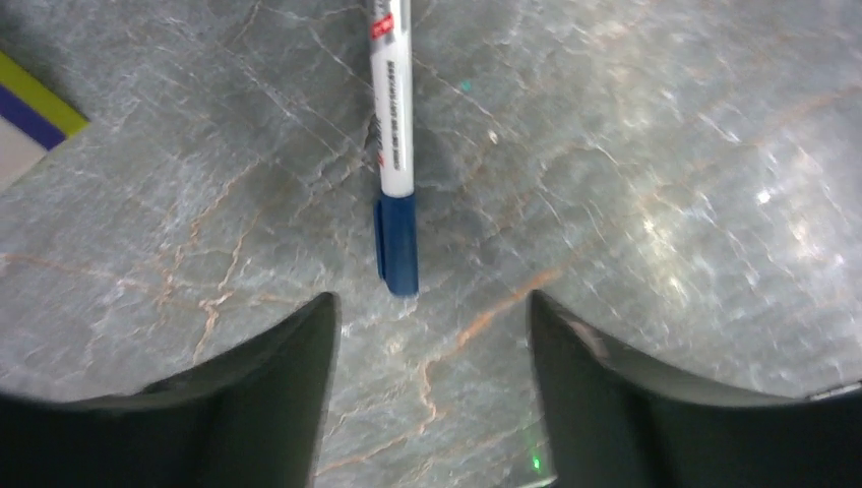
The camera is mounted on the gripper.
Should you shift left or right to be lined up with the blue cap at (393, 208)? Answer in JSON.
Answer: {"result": "left"}
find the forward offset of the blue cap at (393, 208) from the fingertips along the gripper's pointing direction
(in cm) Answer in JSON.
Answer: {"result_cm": 1.7}
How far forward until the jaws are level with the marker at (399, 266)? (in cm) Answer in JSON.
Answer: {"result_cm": 1.1}
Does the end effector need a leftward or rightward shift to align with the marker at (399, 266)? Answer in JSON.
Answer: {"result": "left"}
